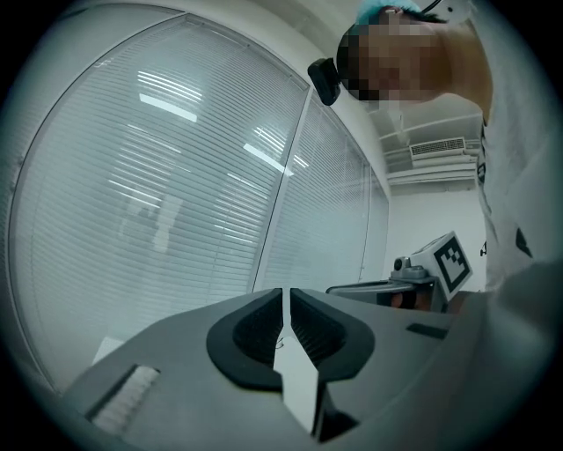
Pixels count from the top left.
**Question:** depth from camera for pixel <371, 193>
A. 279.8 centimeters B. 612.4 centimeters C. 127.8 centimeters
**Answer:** C.

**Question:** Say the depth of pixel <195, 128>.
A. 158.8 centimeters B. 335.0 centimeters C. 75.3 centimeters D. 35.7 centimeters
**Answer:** D.

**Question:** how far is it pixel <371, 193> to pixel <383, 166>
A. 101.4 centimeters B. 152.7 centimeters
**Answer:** A.

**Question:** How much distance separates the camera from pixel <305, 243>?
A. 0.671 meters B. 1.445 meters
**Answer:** A.

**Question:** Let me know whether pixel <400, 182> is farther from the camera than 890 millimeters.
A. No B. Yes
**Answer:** B.

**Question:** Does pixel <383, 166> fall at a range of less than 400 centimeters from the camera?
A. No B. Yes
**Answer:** B.

